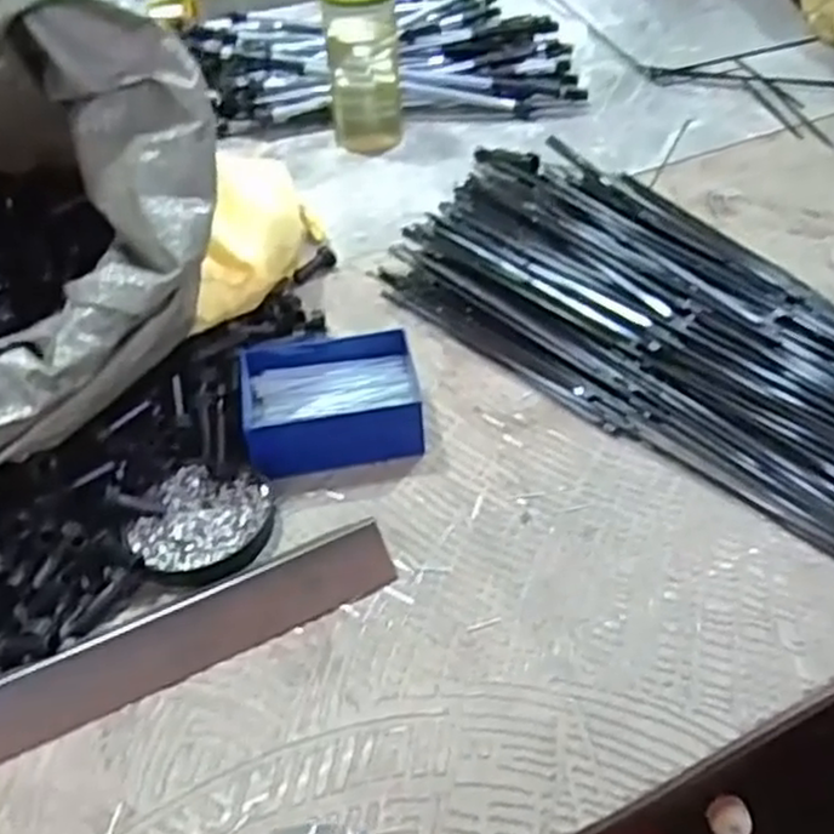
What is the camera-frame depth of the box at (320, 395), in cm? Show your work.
Edge pixels: (241, 416), (420, 388)
Physical span parallel to the image plane ≈ 11.6 cm
Span in the image = √((420 - 241)² + (416 - 388)²) = 181 px
Focal length ≈ 870 px
Distance from the camera = focal length × physical span / span in the image = 870 × 11.6 / 181 = 55.8 cm
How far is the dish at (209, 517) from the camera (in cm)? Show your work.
Edge pixels: (126, 529), (273, 529)
Physical span parallel to the image plane ≈ 8.5 cm
Span in the image = 273 - 126 = 147 px
Distance from the camera = focal length × physical span / span in the image = 870 × 8.5 / 147 = 50.3 cm
